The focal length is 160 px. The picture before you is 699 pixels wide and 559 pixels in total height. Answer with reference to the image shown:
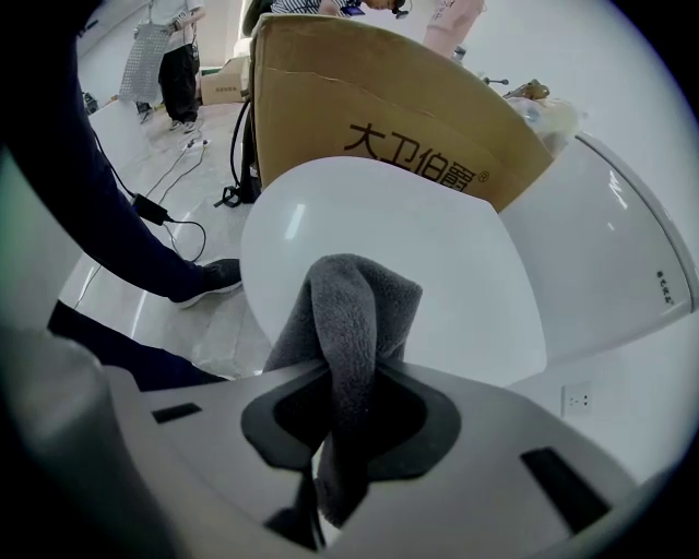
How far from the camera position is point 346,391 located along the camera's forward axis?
82 millimetres

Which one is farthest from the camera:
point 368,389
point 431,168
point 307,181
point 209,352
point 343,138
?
point 209,352

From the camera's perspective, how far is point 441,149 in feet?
0.978

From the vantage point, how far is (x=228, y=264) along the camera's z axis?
465 mm

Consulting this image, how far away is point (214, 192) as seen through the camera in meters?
0.622

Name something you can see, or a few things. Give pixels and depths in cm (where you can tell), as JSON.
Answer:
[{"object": "cloth", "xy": [353, 311], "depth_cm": 9.5}, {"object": "lid", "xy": [438, 262]}]

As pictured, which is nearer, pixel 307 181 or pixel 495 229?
pixel 307 181

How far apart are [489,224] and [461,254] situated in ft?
0.423

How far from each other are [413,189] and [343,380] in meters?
0.305

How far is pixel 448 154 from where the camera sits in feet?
1.006

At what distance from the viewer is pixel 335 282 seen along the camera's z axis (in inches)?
3.97

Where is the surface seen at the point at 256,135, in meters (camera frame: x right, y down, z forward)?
(-0.228, -0.343, 0.289)

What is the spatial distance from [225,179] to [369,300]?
3.372 feet

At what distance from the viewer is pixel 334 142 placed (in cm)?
31.1

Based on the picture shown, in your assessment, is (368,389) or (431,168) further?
(431,168)

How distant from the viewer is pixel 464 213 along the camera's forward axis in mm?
279

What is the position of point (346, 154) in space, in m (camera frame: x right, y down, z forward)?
(-0.011, -0.294, 0.335)

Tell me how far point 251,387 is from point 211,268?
0.546 metres
